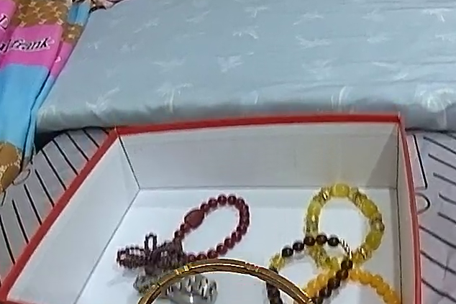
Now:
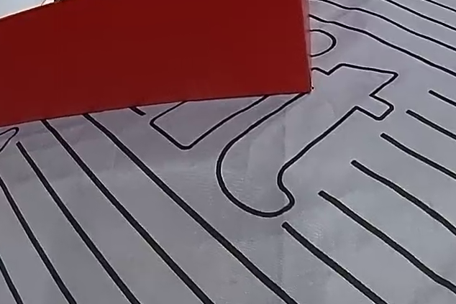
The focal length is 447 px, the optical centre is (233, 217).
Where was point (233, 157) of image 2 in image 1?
out of view
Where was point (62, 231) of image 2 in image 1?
out of view
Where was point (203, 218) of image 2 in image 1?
out of view
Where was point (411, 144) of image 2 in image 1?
out of view
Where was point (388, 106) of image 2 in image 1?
out of view
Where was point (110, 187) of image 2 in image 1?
out of view
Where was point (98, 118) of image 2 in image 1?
out of view
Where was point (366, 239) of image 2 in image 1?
out of view
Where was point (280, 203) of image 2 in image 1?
out of view
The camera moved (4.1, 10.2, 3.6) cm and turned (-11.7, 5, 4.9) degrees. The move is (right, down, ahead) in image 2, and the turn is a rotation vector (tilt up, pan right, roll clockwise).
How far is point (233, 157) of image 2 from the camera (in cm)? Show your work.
Match in image 1: out of view, so can't triangulate
Estimated depth ≈ 17.7 cm
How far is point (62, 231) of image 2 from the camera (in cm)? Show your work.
Match in image 1: out of view, so can't triangulate
Estimated depth ≈ 17.4 cm
